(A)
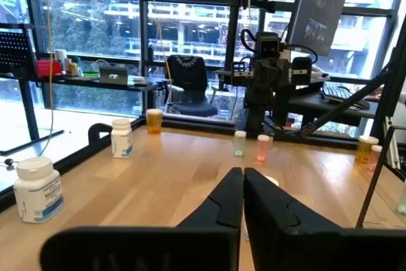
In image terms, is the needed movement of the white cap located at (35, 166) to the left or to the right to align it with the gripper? right
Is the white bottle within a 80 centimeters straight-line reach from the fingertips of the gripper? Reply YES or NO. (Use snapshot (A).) YES
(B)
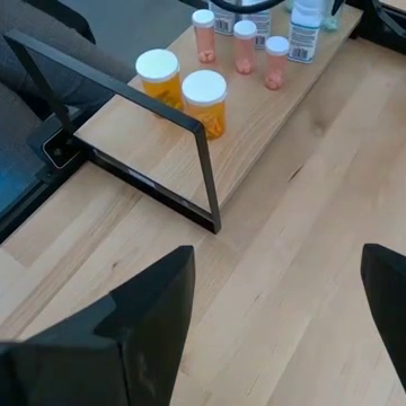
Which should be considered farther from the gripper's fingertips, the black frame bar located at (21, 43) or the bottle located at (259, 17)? the bottle
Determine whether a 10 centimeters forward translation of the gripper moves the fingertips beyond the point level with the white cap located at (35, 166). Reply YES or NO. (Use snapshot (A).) NO
